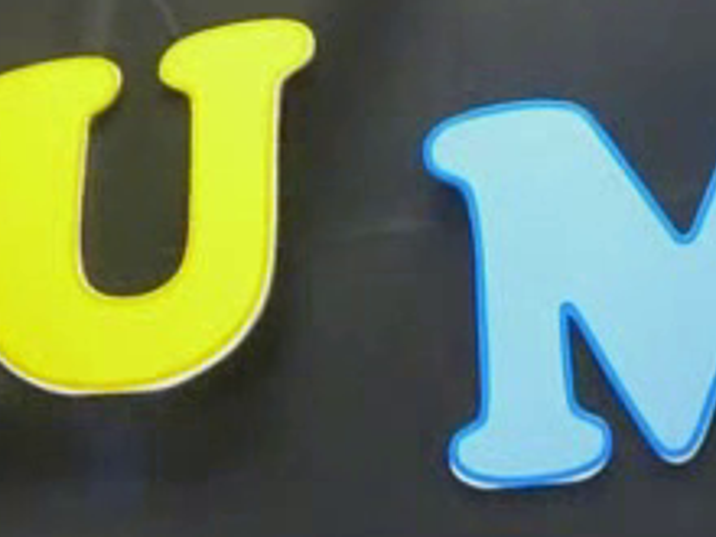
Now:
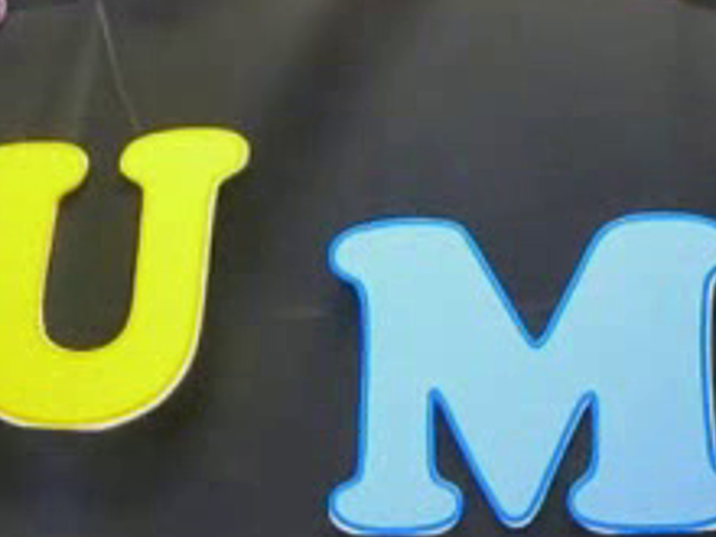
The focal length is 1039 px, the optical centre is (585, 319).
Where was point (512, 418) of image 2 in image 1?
[663, 329]
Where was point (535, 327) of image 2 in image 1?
[680, 218]
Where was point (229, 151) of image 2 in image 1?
[291, 44]
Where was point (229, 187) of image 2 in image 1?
[293, 86]
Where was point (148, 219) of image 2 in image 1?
[199, 133]
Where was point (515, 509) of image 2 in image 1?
[676, 439]
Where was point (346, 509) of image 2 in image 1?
[471, 457]
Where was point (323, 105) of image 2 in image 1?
out of view
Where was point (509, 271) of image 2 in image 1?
[642, 155]
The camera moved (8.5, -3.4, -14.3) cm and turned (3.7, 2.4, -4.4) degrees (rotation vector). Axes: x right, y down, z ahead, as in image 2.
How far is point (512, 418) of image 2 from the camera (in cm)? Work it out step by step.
Match in image 1: (663, 329)
Lens distortion: too large to triangulate
Depth ~ 85.9 cm
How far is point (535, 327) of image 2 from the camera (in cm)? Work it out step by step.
Match in image 1: (680, 218)
Lens distortion: too large to triangulate
Depth ~ 87.6 cm
